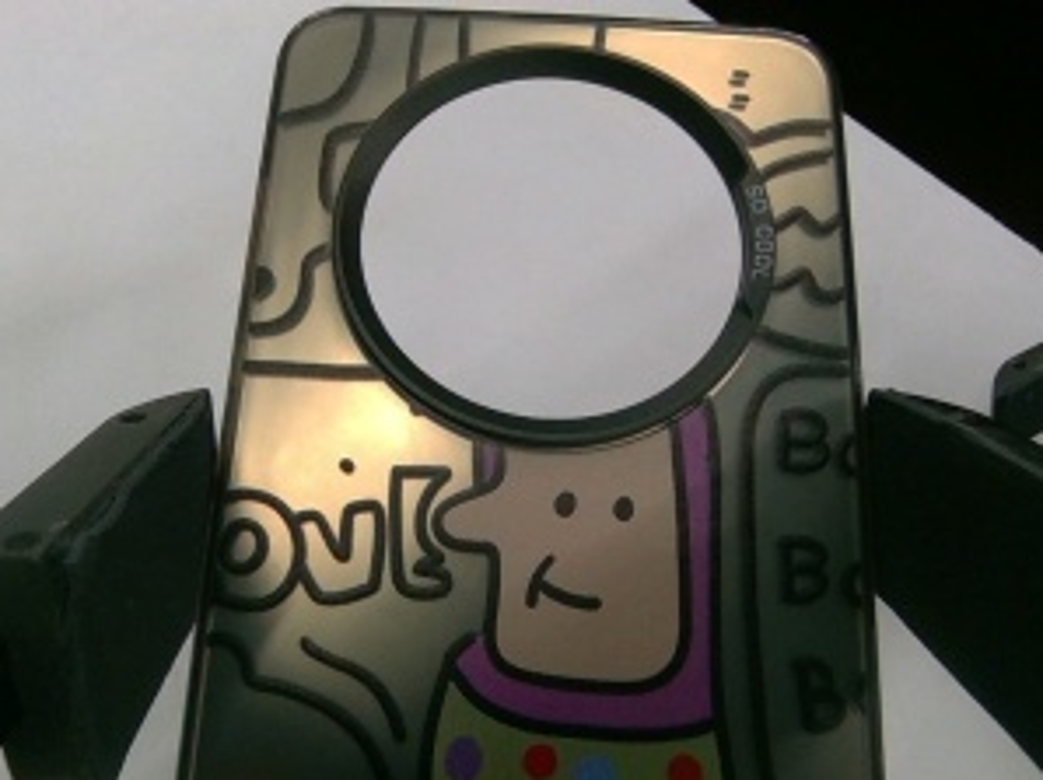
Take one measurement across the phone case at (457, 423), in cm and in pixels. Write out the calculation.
Actual size ≈ 7.2 cm
Edges: (225, 423), (855, 423)
Size in pixels = 855 - 225 = 630 px
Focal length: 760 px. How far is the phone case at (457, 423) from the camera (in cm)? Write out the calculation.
Distance = focal length * actual size / size in pixels = 760 * 7.2 / 630 = 8.7 cm
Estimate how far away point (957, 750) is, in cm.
20.1
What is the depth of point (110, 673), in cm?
6.5
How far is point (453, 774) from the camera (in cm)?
7.8
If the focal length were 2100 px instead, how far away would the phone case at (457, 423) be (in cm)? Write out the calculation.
Distance = focal length * actual size / size in pixels = 2100 * 7.2 / 630 = 24.0 cm
